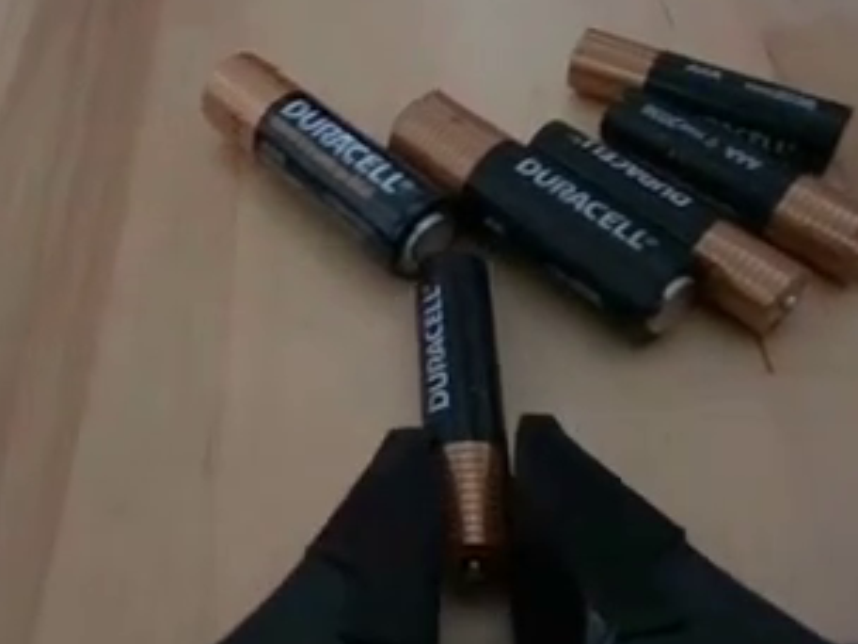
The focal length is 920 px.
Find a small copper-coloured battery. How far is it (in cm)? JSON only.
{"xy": [754, 281], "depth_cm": 10.8}
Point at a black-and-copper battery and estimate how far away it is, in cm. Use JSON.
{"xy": [266, 111], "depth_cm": 12.8}
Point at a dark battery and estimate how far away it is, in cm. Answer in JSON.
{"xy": [458, 351], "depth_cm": 10.5}
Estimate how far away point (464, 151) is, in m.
0.12
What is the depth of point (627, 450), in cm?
10.2
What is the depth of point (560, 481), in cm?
8.7
